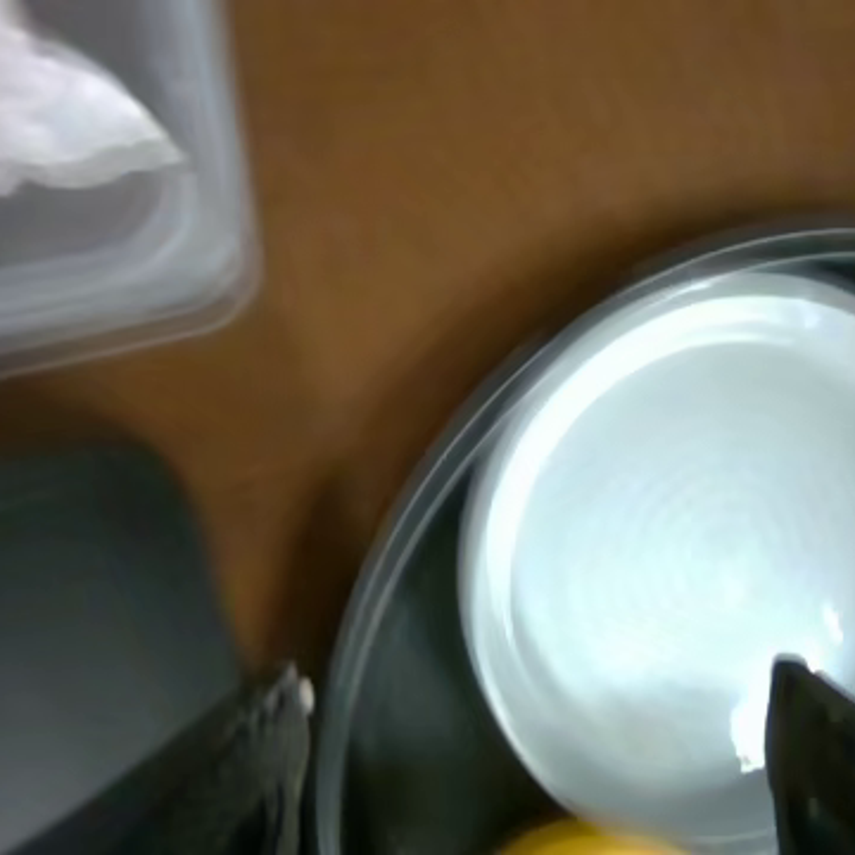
Query: Could you estimate how far the shallow black tray at (x=426, y=787) is from the fingertips of the gripper (metres)?
Result: ~0.182 meters
